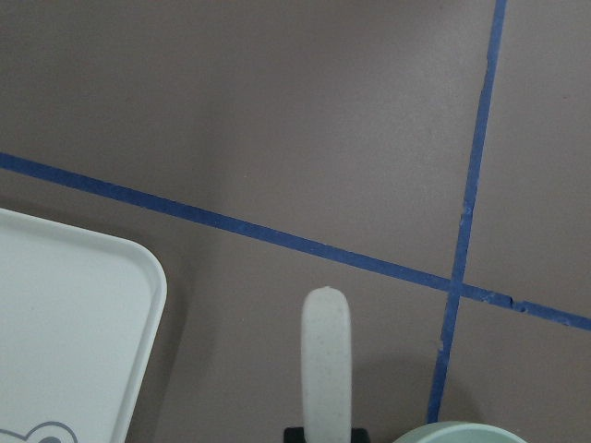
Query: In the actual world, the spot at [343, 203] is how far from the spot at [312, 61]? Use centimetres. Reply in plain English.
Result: Somewhere around 11.3 cm.
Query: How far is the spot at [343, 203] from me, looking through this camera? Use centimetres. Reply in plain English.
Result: The camera is 31.7 cm from the spot at [343, 203].
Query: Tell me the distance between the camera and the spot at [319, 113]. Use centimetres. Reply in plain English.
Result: Close to 32.4 cm.
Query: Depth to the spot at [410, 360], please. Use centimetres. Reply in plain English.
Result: Its depth is about 31.0 cm.
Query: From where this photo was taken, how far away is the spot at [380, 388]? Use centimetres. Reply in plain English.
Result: It's roughly 30.3 cm from the lens.
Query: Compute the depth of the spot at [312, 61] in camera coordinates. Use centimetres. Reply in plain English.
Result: It's 32.9 cm away.
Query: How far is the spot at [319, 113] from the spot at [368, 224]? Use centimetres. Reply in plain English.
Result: I get 9.1 cm.
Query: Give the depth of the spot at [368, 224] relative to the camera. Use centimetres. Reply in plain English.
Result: The camera is 31.9 cm from the spot at [368, 224].
